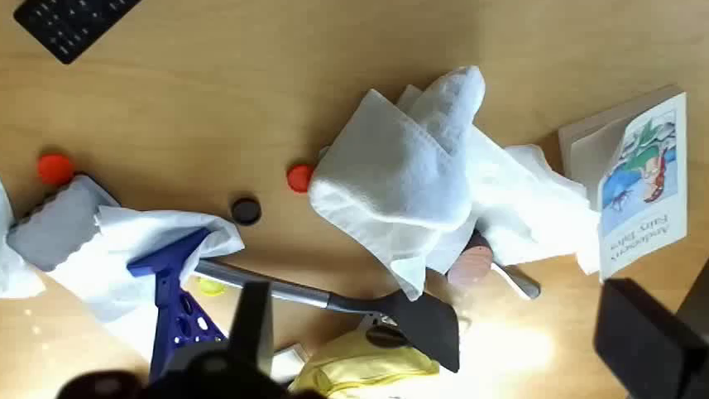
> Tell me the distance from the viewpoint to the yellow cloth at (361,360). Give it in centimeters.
69
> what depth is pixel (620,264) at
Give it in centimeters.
75
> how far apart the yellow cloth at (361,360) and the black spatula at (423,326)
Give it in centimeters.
8
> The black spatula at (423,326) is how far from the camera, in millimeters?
709
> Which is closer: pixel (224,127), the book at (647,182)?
pixel (224,127)
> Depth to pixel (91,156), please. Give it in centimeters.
57
